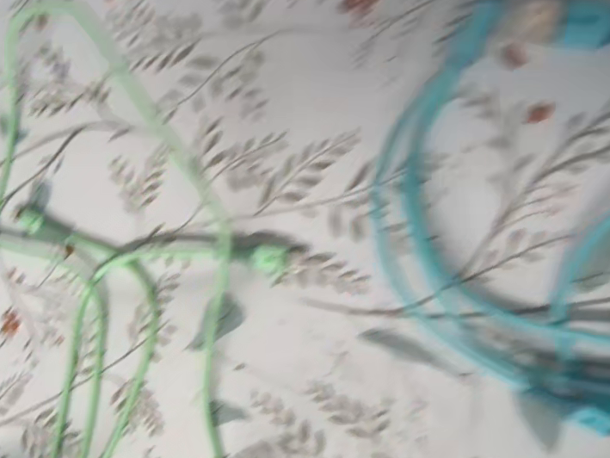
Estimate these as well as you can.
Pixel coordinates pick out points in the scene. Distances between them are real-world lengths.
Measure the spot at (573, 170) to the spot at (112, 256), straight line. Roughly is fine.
20 cm
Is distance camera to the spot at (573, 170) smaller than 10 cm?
No
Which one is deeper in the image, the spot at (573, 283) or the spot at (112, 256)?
The spot at (112, 256)
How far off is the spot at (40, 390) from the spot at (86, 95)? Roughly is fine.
14 cm
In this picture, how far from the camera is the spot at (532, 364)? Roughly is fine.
23 cm
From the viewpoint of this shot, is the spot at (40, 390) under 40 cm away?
Yes
